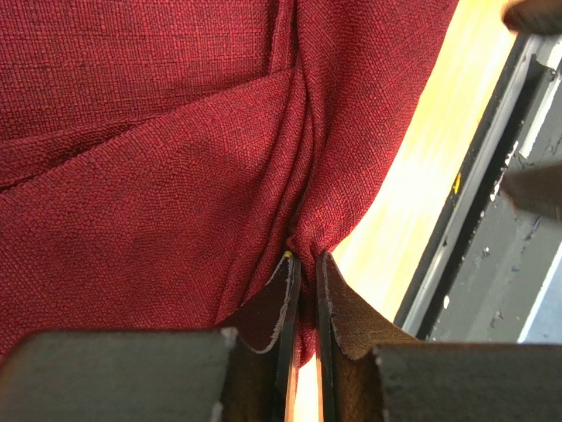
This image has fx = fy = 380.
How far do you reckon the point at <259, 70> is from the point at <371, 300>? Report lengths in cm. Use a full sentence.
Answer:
The vector from the point at <259, 70> to the point at <371, 300> has a length of 12.6 cm.
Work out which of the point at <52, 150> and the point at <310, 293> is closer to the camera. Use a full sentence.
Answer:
Of the point at <52, 150> and the point at <310, 293>, the lower depth value goes to the point at <52, 150>.
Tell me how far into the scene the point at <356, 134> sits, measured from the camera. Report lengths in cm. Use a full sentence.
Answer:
Relative to the camera, the point at <356, 134> sits at a depth of 12.8 cm.
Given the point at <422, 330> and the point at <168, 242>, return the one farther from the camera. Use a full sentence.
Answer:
Between the point at <422, 330> and the point at <168, 242>, the one lying at greater depth is the point at <422, 330>.
